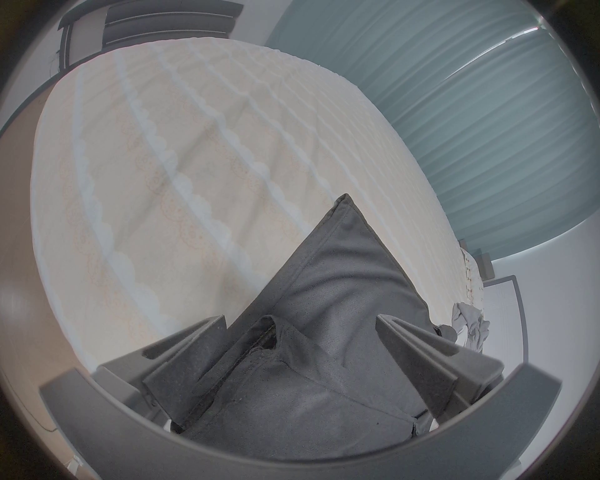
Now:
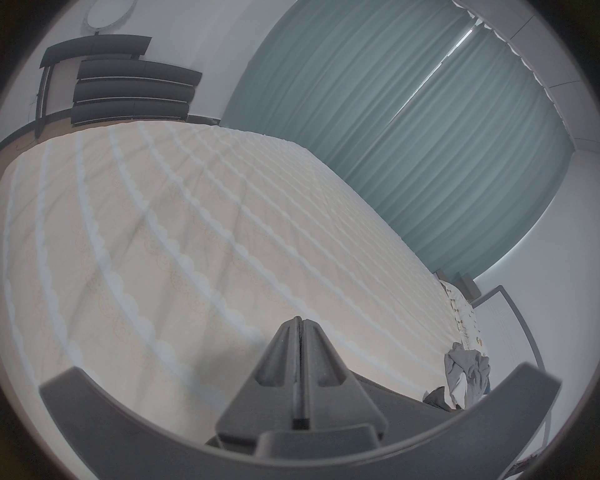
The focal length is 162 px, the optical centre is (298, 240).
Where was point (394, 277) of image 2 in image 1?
[426, 217]
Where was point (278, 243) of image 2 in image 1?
[347, 149]
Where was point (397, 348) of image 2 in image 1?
[424, 267]
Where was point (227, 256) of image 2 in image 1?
[315, 143]
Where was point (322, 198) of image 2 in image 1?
[374, 131]
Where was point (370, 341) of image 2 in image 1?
[407, 248]
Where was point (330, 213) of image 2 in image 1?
[381, 144]
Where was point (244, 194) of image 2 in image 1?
[317, 107]
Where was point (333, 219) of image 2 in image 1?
[384, 150]
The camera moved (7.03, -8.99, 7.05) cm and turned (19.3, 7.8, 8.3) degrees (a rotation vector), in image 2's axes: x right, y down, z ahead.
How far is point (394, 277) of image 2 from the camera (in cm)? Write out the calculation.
Same point in image 1: (426, 217)
Lens distortion: too large to triangulate
Estimated depth ≈ 49.3 cm
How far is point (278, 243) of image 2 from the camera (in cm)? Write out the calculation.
Same point in image 1: (347, 149)
Lens distortion: too large to triangulate
Estimated depth ≈ 28.1 cm
